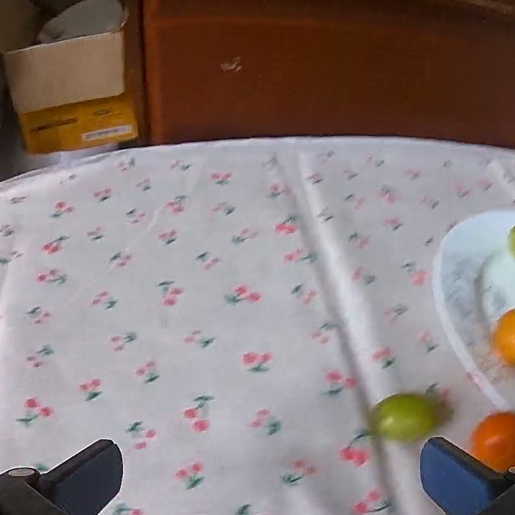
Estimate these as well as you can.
Quick one: the cardboard box or the plate, which is farther out from the camera? cardboard box
The green fruit — real length? Use inches. Just the number. 1.3
The green fruit — how wide is it in reality? Use inches. Just the number. 0.9
Report the depth value at the brown wooden cabinet. Use inches. Just the number. 13.0
What's the camera's distance to the orange? Use inches. Just the number. 8.0
